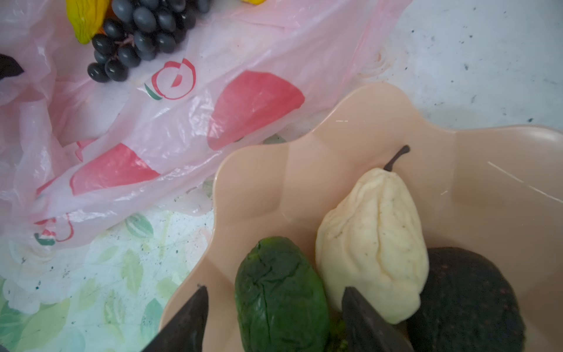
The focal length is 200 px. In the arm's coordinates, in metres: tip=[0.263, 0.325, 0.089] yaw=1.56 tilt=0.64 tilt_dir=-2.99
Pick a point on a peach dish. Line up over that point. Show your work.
Peach dish: at (304, 170)
Where the gripper would land: (278, 294)
Error right in the image: about 0.013 m
Error up in the image: about 0.066 m
Image right, in the arm's axes = (cos(yaw), sin(yaw)) = (cos(1.56), sin(1.56)) = (0.011, 1.000)
Image up, in the arm's axes = (-sin(yaw), cos(yaw)) = (-1.000, 0.011)
Move = error right * image right + error up * image up = 0.013 * (0.011, 1.000) + 0.066 * (-1.000, 0.011) = (-0.066, 0.014) m
Target = tip + move = (0.263, 0.325) + (-0.066, 0.014) = (0.197, 0.339) m
Distance to move = sqrt((-0.066)^2 + 0.014^2) = 0.067 m
Lined up before moving (within 0.02 m)? 0.067 >= 0.02, so no
